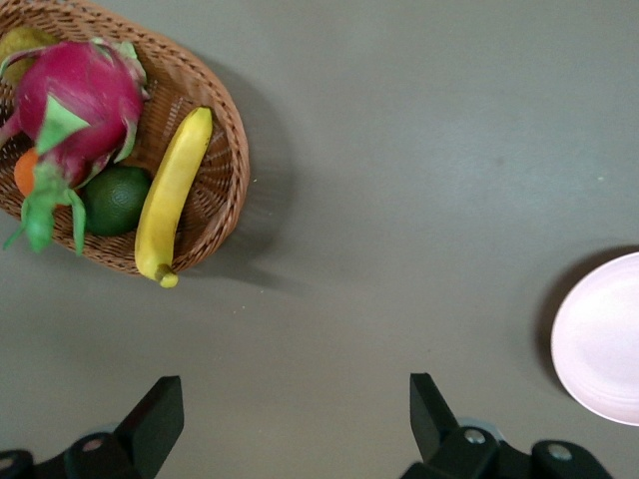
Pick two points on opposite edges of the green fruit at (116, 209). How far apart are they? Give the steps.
Physical size ≈ 7.4 cm
Edge pixels: (116, 166), (116, 235)
Apparent size = 235 − 166 = 69 px
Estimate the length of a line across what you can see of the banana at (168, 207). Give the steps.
Physical size ≈ 18.0 cm
Edge pixels: (151, 279), (191, 111)
Apparent size = √((191 − 151)² + (279 − 111)²) = 173 px
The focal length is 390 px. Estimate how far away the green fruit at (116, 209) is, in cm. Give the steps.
Depth = focal length × physical size ÷ apparent size = 390 × 7.4 ÷ 69 = 41.8 cm
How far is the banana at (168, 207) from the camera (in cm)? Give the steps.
Depth = focal length × physical size ÷ apparent size = 390 × 18.0 ÷ 173 = 40.6 cm
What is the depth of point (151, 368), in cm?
51.7
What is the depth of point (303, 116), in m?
0.433
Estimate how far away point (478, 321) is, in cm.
44.8
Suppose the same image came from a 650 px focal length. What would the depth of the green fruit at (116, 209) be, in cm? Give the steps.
Depth = focal length × physical size ÷ apparent size = 650 × 7.4 ÷ 69 = 69.7 cm
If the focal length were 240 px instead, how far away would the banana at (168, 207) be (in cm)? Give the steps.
Depth = focal length × physical size ÷ apparent size = 240 × 18.0 ÷ 173 = 25.0 cm
